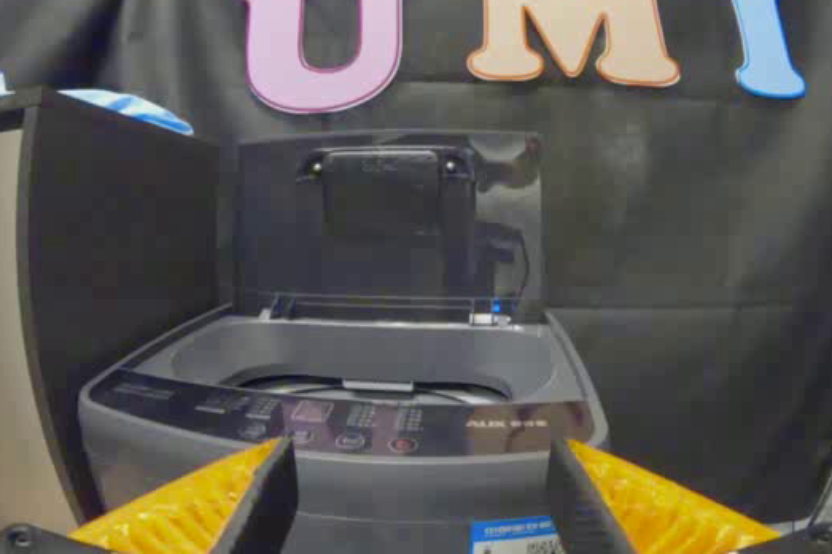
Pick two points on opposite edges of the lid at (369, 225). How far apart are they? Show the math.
Physical span ≈ 33.9 cm
Edges: (237, 223), (541, 228)
Span in the image = √((541 - 237)² + (228 - 223)²) = 304 px
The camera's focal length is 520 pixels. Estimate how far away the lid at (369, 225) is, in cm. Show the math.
Distance = focal length · physical span / span in the image = 520 · 33.9 / 304 = 58.0 cm
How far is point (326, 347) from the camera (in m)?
0.524
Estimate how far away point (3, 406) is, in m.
0.276
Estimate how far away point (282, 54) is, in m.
0.751
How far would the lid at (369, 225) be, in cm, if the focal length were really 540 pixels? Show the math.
Distance = focal length · physical span / span in the image = 540 · 33.9 / 304 = 60.2 cm
